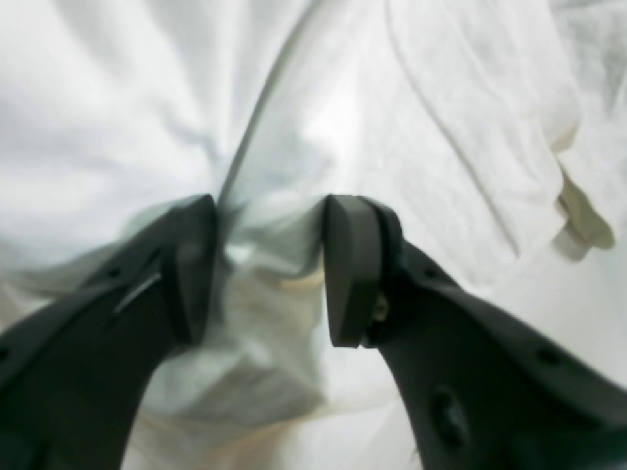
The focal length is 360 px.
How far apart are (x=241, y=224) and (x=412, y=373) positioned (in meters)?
0.063

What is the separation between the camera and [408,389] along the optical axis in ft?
0.278

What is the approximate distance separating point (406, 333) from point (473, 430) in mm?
23

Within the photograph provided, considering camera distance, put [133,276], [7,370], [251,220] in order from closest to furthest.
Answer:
1. [7,370]
2. [133,276]
3. [251,220]

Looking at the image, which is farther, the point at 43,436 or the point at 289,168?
the point at 289,168

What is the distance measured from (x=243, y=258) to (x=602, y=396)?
8.6cm

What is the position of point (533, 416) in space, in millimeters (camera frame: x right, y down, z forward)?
(32, 27, 55)

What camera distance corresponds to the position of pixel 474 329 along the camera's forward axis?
6.6cm

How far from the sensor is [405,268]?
8.3cm

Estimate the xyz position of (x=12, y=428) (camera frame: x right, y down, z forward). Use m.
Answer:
(-0.044, 0.029, 0.047)

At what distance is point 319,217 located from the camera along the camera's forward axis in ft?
0.366

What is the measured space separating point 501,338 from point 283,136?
0.265 ft

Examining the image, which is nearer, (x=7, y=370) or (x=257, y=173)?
(x=7, y=370)

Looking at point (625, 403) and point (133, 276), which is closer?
point (625, 403)

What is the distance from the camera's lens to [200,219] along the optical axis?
98 mm

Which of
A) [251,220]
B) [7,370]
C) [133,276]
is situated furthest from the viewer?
[251,220]

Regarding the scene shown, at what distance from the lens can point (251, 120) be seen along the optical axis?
11.3 centimetres

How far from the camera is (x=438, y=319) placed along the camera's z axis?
0.074 metres

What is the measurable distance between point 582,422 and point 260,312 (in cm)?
8.3

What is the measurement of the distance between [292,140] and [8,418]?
9.4 cm

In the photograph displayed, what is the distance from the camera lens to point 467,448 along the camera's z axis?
69 mm

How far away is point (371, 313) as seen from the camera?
0.088 metres

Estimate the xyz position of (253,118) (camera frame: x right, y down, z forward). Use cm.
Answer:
(-1.9, -3.8, 11.3)
